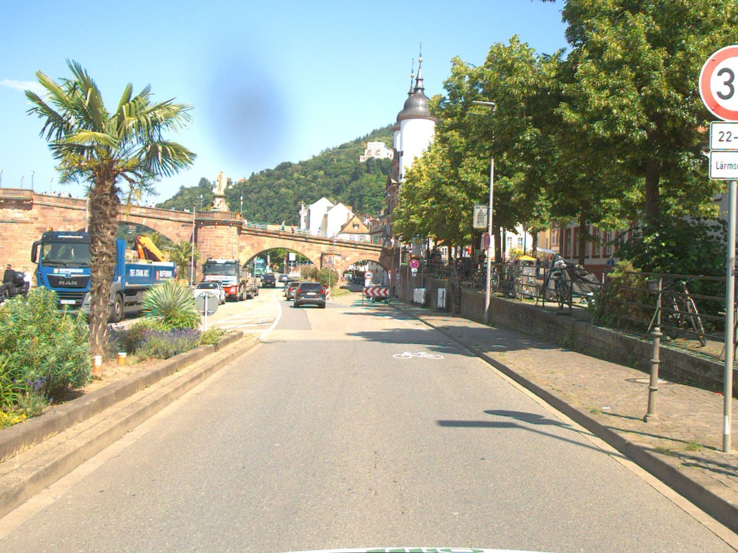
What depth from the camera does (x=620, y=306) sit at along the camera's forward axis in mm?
14475

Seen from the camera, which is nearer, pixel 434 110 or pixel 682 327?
pixel 682 327

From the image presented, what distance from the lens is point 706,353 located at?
1056 cm

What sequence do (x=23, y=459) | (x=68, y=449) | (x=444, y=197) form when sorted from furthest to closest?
(x=444, y=197) > (x=68, y=449) > (x=23, y=459)

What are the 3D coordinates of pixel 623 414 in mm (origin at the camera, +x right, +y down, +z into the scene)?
(2643, 1361, 7679)

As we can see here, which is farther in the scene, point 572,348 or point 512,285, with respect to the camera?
point 512,285

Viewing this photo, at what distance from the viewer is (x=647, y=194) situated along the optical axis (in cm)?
1468

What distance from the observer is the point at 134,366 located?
10875 mm

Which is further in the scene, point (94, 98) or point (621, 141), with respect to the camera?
point (621, 141)

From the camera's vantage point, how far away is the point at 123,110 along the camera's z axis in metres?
9.88

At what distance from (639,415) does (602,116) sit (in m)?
8.21

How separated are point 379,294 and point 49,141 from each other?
4346 cm

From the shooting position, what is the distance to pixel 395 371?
12.3 meters

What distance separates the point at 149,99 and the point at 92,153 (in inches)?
48.6

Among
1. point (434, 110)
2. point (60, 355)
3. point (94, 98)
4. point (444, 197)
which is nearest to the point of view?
point (60, 355)

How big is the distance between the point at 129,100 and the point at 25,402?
4949mm

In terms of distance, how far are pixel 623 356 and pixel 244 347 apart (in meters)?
7.40

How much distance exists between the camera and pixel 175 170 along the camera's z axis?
34.6ft

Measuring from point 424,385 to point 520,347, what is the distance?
5.86 metres

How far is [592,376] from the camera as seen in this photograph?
10746mm

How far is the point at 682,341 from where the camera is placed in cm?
1210

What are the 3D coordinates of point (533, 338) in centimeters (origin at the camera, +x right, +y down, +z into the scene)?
(411, 147, 1856)

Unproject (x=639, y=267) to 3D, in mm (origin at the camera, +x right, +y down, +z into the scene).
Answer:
(5278, -160, 14439)
